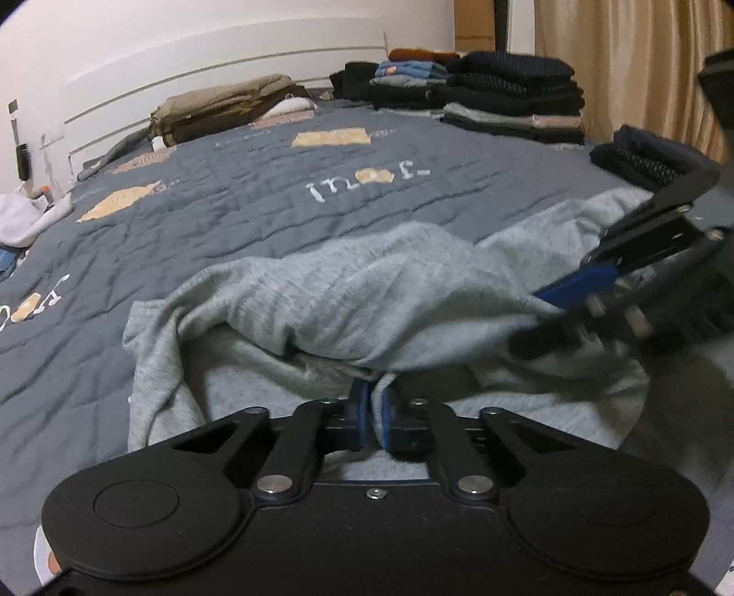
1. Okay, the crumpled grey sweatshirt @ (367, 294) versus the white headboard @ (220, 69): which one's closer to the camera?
The crumpled grey sweatshirt.
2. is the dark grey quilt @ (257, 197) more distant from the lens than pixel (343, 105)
No.
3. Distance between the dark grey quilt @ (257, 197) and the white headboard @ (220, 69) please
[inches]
53.0 in.
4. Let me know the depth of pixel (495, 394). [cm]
15.3 cm.
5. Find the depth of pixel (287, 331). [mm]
140 mm.
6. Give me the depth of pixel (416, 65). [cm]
95.5 cm.
